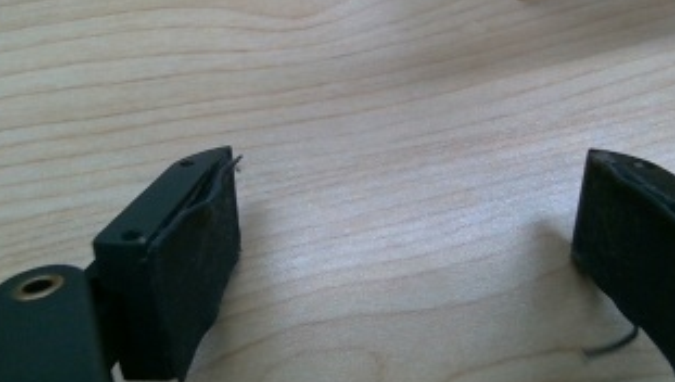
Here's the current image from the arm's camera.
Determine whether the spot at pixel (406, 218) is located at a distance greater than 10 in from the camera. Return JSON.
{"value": false}

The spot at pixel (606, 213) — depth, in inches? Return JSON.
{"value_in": 3.1}

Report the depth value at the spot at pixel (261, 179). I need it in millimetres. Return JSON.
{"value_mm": 111}

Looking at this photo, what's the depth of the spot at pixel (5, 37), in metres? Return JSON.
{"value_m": 0.133}

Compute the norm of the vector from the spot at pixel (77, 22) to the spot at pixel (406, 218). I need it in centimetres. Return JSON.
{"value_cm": 10.8}

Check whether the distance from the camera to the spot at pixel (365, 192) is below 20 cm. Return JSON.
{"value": true}

